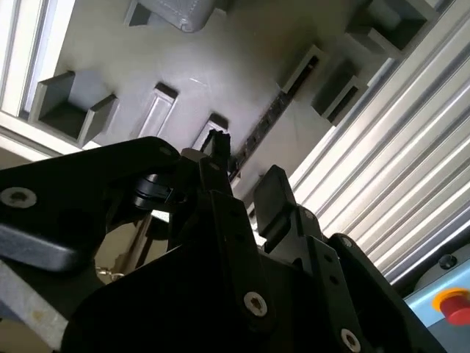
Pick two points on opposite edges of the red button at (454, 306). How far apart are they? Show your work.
Actual size ≈ 2.7 cm
Endpoints: (454, 296), (454, 324)
Size in the image = 324 - 296 = 28 px
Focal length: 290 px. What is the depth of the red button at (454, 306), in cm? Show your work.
Depth = focal length × actual size / size in the image = 290 × 2.7 / 28 = 28.0 cm
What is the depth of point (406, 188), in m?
0.28
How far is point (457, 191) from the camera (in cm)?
27.8
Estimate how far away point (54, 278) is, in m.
0.06
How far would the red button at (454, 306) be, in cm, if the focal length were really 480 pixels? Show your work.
Depth = focal length × actual size / size in the image = 480 × 2.7 / 28 = 46.3 cm
